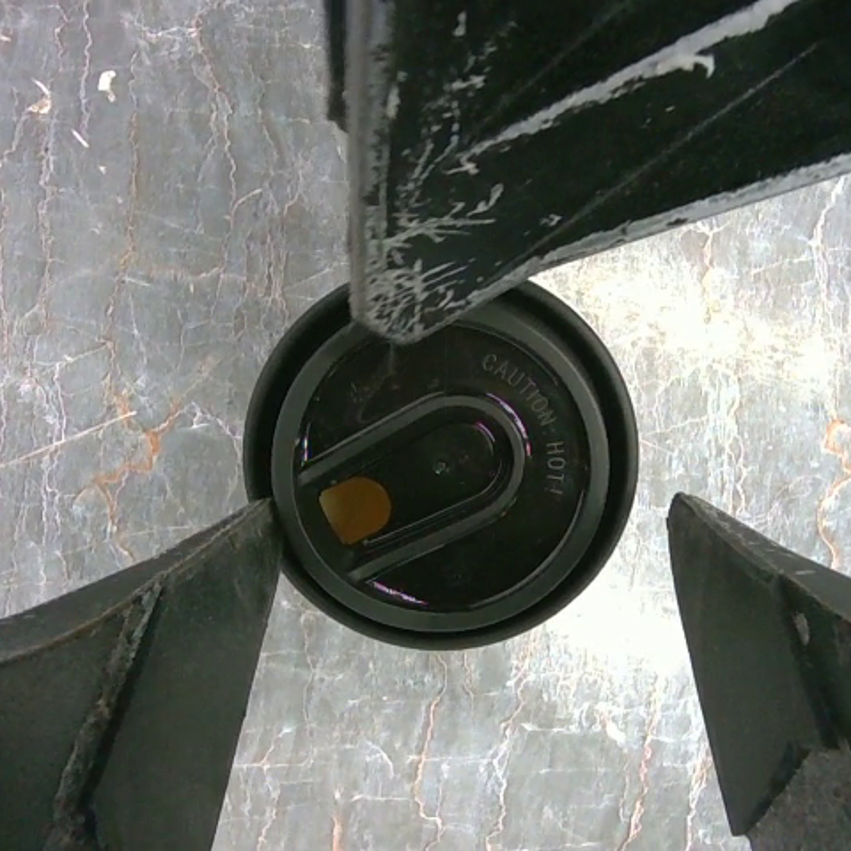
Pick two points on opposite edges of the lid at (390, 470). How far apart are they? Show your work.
Real span ~ 8.5 cm
Endpoints: (249, 477), (635, 459)
Span in pixels = sqrt((635 - 249)**2 + (477 - 459)**2) = 386 px
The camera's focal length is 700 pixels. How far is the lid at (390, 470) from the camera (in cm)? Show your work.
Depth = focal length * real span / span in pixels = 700 * 8.5 / 386 = 15.4 cm
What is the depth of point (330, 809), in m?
0.280
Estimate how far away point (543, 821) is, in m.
0.287
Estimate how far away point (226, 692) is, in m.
0.117
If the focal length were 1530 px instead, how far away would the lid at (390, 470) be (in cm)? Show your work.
Depth = focal length * real span / span in pixels = 1530 * 8.5 / 386 = 33.7 cm
